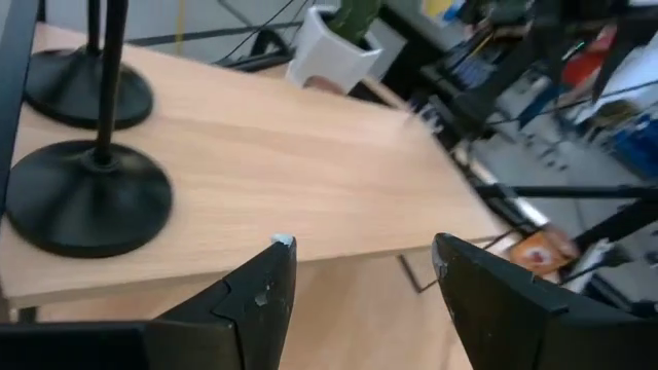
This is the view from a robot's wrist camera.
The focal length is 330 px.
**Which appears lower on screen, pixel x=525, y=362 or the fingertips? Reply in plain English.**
In the frame, pixel x=525, y=362 appears lower than the fingertips.

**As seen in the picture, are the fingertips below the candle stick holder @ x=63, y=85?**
Yes.

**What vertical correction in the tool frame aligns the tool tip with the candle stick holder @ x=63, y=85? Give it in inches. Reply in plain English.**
You'd move 1.8 inches up.

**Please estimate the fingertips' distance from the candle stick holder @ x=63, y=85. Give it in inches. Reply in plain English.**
My estimate: 7.4 inches.

